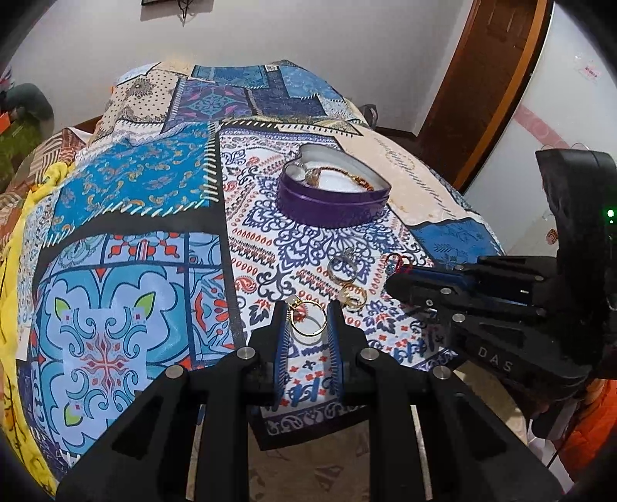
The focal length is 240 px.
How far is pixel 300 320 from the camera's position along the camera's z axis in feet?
0.463

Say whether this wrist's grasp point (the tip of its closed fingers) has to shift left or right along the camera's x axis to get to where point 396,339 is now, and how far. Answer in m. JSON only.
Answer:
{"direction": "right", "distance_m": 0.055}

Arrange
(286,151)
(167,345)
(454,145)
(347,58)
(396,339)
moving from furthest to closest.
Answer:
1. (454,145)
2. (347,58)
3. (286,151)
4. (396,339)
5. (167,345)

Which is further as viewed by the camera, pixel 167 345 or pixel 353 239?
pixel 353 239

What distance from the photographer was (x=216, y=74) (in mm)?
582

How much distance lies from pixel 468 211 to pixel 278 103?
543 mm

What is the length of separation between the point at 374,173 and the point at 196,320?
0.202 metres

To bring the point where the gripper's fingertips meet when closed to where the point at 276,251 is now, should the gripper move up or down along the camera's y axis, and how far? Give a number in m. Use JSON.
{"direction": "up", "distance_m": 0.032}

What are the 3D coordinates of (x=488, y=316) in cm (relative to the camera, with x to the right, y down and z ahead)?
(9.2, 3.5, 9.3)

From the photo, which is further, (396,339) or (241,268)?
(241,268)

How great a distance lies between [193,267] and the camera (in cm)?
15.2

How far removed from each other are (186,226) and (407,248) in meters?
0.187

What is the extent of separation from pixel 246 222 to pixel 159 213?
8.0cm

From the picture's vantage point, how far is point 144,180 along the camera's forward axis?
19.6cm

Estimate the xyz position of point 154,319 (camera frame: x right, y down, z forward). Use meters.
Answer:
(-0.095, 0.043, 0.119)

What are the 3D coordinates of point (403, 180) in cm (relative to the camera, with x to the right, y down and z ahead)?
(13.5, -9.8, 31.0)

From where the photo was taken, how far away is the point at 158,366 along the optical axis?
10.5 centimetres

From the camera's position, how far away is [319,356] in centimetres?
12.6

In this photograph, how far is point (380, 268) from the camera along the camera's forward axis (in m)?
0.177

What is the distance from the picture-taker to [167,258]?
0.144 meters

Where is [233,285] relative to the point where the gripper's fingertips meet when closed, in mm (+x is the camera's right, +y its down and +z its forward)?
(-52, -9, 26)

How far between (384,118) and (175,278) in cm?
218.8

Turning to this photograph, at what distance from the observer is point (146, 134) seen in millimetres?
349

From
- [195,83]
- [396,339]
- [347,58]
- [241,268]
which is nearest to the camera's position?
[396,339]

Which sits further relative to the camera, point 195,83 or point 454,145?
point 454,145

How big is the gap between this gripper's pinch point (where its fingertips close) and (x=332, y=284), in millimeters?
37

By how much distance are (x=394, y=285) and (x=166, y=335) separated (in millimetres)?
153
